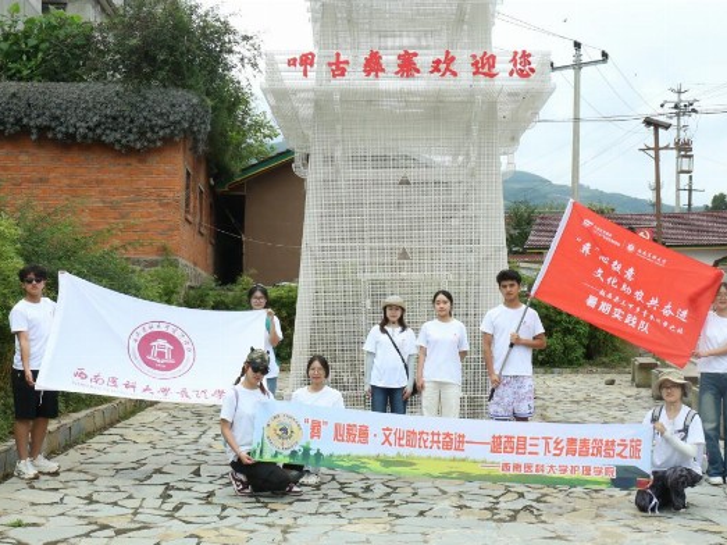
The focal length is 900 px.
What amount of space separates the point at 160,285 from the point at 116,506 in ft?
30.1

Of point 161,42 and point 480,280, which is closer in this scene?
point 480,280

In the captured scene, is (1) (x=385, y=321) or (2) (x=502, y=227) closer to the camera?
(1) (x=385, y=321)

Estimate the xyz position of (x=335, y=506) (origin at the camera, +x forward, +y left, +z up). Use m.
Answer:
(6.88, 0.21, -1.80)

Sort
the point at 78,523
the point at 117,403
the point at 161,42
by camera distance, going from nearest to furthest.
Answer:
the point at 78,523 → the point at 117,403 → the point at 161,42

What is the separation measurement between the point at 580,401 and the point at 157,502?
8753mm

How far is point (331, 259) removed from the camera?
474 inches

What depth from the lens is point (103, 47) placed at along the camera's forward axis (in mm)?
18314

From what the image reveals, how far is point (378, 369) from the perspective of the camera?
8339 mm

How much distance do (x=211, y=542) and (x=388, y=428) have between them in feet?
5.98

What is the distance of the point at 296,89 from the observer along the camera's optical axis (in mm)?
11855

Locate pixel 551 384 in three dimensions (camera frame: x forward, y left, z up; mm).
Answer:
(17023, -3547, -2115)

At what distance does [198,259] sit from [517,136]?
10.4 metres

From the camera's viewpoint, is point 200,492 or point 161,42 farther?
point 161,42

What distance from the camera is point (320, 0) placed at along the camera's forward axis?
12422 mm

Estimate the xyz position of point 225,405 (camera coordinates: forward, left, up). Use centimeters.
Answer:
(705, 108, -105)

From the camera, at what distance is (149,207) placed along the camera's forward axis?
17.9m

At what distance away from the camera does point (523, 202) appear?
53.1 metres

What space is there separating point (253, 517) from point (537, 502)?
7.49 feet

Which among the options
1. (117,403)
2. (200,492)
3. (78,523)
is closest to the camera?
(78,523)

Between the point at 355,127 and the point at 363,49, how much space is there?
119cm

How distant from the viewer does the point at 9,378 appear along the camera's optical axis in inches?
357

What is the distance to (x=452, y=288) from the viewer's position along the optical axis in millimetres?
11862
